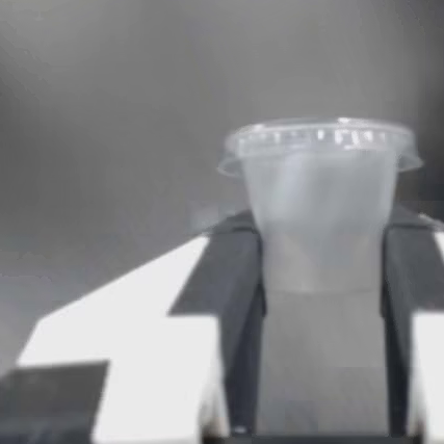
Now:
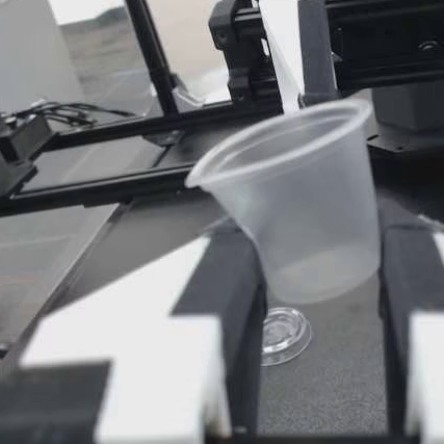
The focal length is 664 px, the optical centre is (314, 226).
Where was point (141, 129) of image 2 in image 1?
out of view
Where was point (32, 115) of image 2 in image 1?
out of view
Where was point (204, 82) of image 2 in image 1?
out of view
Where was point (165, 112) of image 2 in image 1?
out of view
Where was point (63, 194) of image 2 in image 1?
out of view
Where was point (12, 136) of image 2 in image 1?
out of view
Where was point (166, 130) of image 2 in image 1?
out of view
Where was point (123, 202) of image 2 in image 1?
out of view
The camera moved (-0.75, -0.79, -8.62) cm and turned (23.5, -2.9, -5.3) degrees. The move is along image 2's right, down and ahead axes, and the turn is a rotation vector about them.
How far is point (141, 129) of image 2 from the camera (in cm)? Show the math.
Same point in image 1: out of view, so can't triangulate
Estimated depth: about 85.4 cm
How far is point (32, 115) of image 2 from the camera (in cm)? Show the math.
Same point in image 1: out of view, so can't triangulate
Estimated depth: about 83.0 cm
